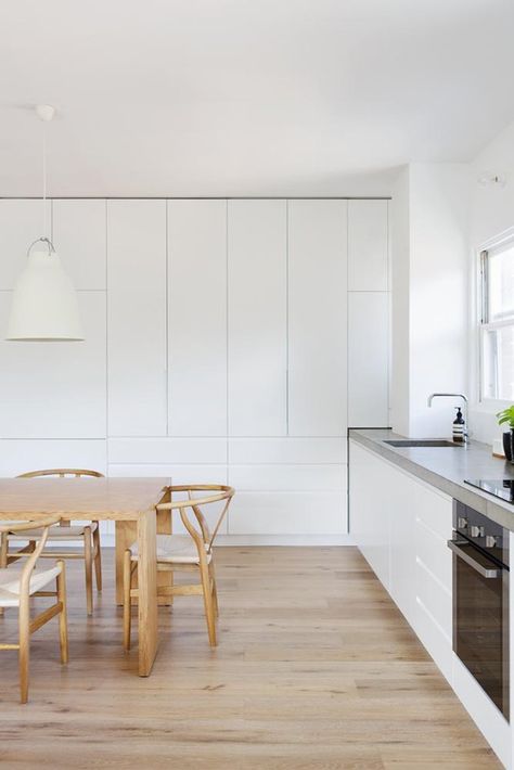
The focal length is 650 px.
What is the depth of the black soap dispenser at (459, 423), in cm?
404.3
